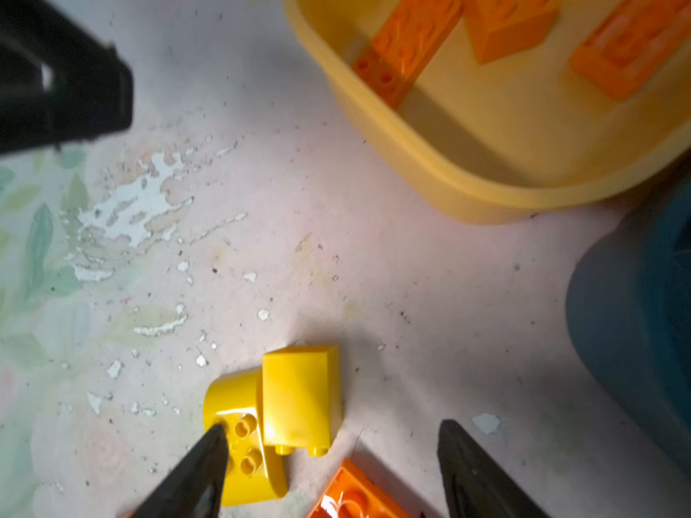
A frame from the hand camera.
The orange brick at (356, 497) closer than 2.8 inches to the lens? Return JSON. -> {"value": false}
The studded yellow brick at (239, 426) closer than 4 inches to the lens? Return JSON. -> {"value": false}
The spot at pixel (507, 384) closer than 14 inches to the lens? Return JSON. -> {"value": true}
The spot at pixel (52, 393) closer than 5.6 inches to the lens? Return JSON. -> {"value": false}
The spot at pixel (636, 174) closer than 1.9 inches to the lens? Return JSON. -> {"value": false}
